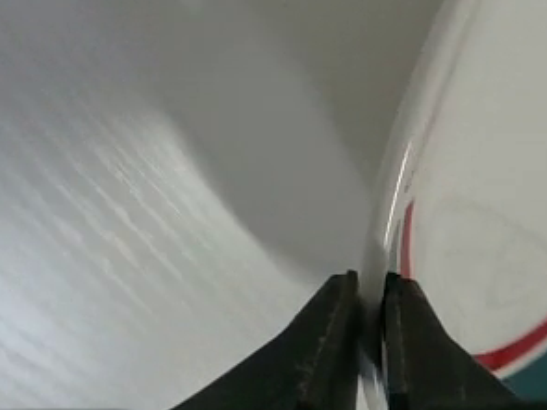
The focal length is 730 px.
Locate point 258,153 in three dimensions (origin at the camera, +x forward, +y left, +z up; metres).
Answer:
(0.179, 0.003, 0.013)

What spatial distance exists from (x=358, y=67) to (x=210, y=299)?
0.237 feet

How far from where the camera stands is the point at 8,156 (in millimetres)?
163

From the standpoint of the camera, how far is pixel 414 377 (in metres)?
0.089

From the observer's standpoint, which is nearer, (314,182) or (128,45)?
(128,45)

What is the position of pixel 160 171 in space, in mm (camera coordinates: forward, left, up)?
(174, 25, 8)

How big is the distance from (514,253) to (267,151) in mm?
90

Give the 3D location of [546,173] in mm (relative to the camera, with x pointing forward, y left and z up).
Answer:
(210, -82, 10)

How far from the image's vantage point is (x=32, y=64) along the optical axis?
154mm

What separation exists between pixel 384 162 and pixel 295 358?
3.97 inches

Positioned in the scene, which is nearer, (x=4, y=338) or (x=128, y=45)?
(x=128, y=45)

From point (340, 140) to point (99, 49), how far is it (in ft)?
0.202

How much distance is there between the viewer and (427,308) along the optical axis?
0.119 meters

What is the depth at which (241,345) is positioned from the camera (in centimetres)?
21.0

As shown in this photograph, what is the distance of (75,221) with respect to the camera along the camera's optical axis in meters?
0.175

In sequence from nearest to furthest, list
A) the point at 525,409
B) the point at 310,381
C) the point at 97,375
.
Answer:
1. the point at 525,409
2. the point at 310,381
3. the point at 97,375

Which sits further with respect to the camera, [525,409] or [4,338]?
[4,338]

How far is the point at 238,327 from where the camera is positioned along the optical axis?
0.676 feet

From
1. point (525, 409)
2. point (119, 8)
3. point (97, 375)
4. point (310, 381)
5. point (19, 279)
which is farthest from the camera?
point (97, 375)

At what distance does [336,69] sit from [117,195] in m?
0.059

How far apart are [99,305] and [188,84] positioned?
2.40 inches

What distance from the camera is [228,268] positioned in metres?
0.194

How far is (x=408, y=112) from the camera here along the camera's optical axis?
0.600 ft
